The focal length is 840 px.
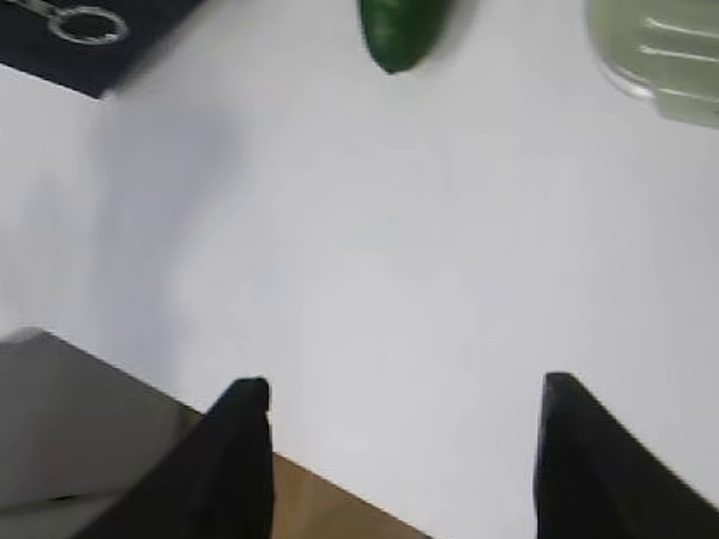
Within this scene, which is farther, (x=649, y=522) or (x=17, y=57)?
(x=17, y=57)

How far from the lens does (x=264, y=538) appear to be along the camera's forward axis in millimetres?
114

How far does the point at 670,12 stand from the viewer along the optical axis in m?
0.214

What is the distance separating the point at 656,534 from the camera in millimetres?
78

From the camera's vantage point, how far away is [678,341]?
27.1cm

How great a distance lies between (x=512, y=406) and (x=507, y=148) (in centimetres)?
9.6

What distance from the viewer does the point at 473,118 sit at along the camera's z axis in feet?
1.056

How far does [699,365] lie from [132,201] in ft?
0.947

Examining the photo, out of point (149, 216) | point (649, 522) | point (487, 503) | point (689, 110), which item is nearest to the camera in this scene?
point (649, 522)

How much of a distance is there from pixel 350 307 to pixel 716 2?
7.56 inches

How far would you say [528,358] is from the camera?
0.996 feet

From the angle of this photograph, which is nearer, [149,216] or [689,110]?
[689,110]

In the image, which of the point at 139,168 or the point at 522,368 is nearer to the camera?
the point at 522,368

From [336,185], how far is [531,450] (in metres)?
0.137

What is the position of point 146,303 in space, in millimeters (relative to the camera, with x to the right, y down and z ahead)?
(-106, 17, 427)

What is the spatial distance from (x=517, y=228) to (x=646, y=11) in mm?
107

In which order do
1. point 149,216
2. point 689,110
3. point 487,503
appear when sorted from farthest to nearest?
point 149,216
point 487,503
point 689,110

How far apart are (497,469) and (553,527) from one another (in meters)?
0.211

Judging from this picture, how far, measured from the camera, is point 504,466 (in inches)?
12.12

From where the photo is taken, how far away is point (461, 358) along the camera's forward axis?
32.1 cm

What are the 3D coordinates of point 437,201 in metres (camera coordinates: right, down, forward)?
(0.031, -0.027, 0.330)

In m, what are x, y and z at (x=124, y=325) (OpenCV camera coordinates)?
(-0.119, 0.028, 0.436)

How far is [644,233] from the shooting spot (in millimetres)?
280
